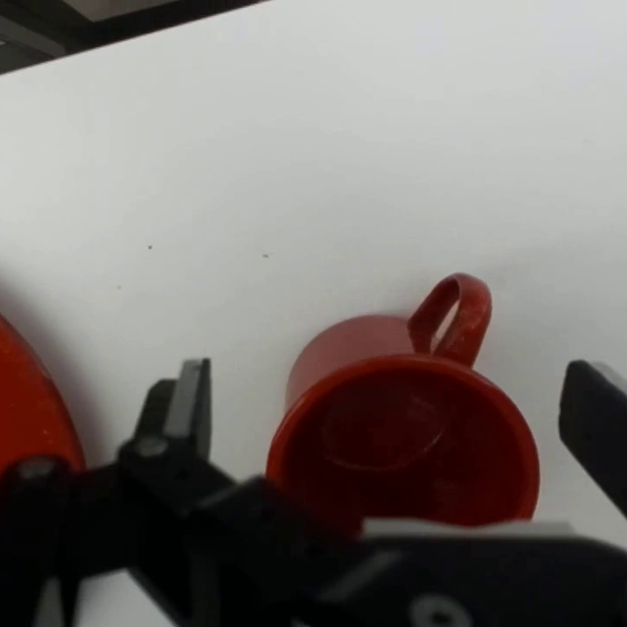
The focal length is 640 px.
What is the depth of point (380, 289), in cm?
28.9
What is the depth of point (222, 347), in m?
0.30
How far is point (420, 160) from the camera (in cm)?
27.6
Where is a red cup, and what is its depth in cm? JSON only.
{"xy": [403, 441], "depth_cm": 29.6}
